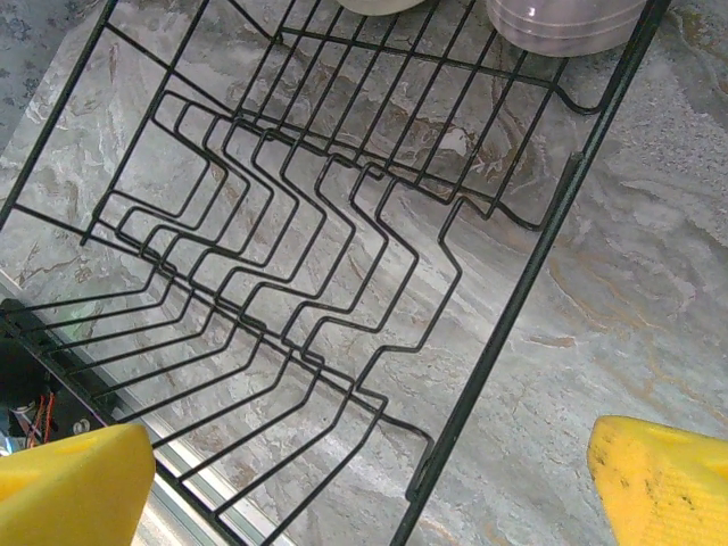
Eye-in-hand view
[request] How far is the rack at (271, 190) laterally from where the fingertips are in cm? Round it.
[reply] Left: 8 cm
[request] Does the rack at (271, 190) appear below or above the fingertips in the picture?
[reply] Above
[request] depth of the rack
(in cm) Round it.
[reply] Around 36 cm
